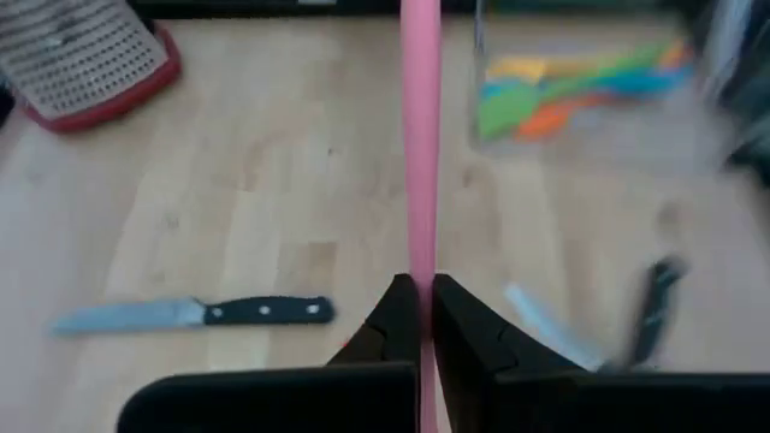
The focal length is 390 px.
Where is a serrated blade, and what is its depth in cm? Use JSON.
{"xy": [166, 313], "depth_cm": 29.7}
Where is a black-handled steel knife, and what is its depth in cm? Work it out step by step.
Location: (260, 310)
Edges: (61, 319), (333, 306)
Apparent size = √((333 − 61)² + (319 − 306)²) = 272 px
Physical size ≈ 21.5 cm
Depth = focal length × physical size ÷ apparent size = 390 × 21.5 ÷ 272 = 30.8 cm
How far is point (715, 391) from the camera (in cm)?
3.5
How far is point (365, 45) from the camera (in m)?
0.431
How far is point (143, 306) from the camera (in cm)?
30.0
